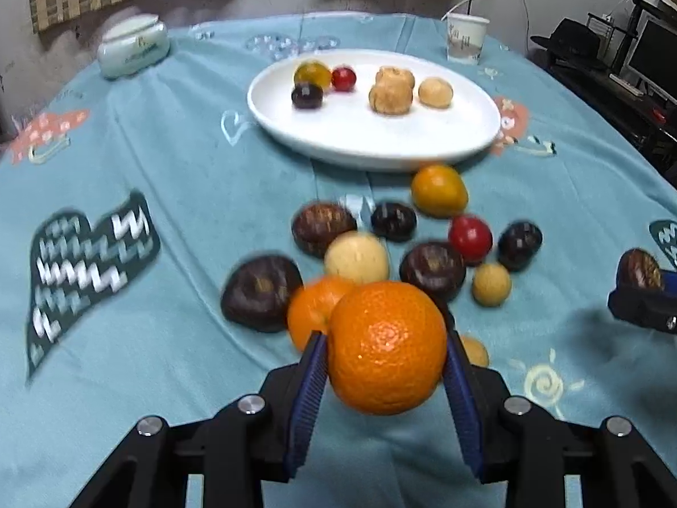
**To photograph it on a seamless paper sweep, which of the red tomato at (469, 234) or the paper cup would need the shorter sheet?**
The red tomato

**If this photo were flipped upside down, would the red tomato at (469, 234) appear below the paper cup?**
No

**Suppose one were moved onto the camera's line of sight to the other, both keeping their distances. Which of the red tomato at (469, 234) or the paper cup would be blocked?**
The paper cup

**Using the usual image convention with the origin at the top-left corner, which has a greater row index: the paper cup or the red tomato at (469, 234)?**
The red tomato

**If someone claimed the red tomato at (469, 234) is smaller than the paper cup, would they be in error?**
No

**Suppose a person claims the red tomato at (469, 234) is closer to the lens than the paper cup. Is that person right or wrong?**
Right

